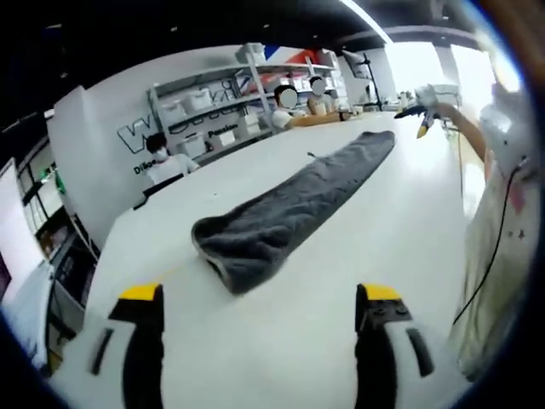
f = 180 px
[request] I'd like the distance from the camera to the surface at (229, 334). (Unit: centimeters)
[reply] 15.7 centimeters.
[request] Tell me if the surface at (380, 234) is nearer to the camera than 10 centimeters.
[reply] Nope.
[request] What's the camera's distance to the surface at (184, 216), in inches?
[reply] 19.6 inches.
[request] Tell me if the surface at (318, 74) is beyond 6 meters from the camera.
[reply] Nope.
